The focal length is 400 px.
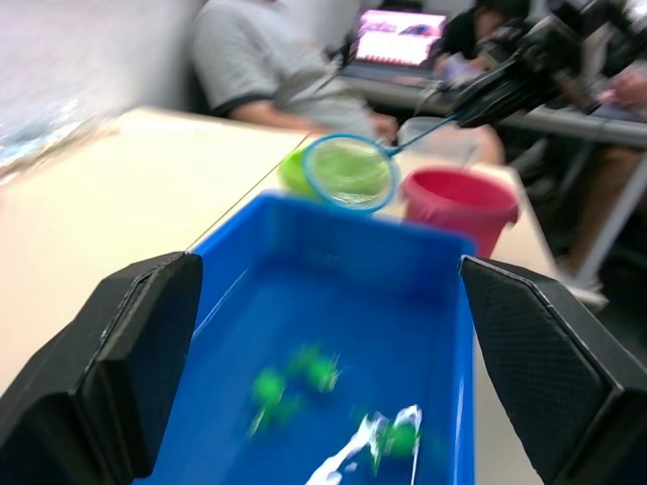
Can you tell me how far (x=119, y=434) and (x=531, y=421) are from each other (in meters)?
0.068

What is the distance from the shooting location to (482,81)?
1.102ft

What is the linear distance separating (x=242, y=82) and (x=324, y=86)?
10.17 inches

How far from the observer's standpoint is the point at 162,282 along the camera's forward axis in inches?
2.83

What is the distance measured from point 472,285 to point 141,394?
0.072 metres

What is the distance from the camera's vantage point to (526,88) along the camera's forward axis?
32.0 centimetres

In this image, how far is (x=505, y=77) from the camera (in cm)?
32.5

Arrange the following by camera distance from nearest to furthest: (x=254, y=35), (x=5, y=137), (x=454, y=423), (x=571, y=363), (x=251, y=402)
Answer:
(x=571, y=363), (x=454, y=423), (x=251, y=402), (x=5, y=137), (x=254, y=35)

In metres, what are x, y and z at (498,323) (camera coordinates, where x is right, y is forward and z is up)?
(0.035, 0.080, -0.017)

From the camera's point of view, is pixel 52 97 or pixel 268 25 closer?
pixel 52 97

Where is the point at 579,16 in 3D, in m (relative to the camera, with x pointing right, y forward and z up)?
(0.182, 0.283, 0.161)

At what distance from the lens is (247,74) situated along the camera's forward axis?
91.7 centimetres

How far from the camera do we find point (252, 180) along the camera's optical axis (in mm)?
593

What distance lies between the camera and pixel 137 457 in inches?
2.50

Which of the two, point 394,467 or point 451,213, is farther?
point 451,213

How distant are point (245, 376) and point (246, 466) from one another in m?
0.060

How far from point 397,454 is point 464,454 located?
6.8 cm

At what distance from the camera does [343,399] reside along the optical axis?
259 mm

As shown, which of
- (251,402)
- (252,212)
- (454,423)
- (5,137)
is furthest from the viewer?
(5,137)

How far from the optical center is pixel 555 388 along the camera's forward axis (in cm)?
6.3

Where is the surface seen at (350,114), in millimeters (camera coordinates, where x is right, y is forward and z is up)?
(67, 1099, 351)

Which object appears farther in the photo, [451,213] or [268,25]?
[268,25]
